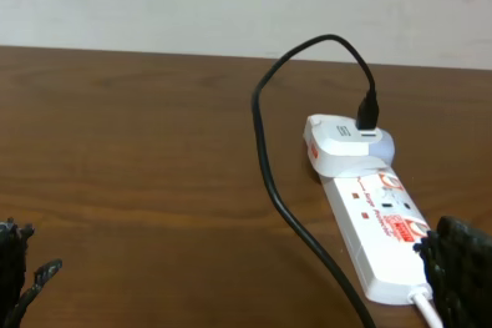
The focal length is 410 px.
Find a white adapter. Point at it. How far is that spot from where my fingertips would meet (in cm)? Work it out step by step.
Where the fingertips would meet: pixel (216, 260), depth ≈ 9.5 cm
White adapter: pixel (384, 226), depth ≈ 30.6 cm
Ahead = object depth - fingertip depth = 30.6 - 9.5 = 21.1 cm
Right of the fingertips ≈ 12.7 cm
Down from the fingertips ≈ 5.2 cm
Distance = √(ahead² + right² + down²) = √(21.1² + 12.7² + 5.2²) = 25.2 cm
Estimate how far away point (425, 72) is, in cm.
62.9
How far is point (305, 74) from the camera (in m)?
0.593
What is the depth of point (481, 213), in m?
0.364
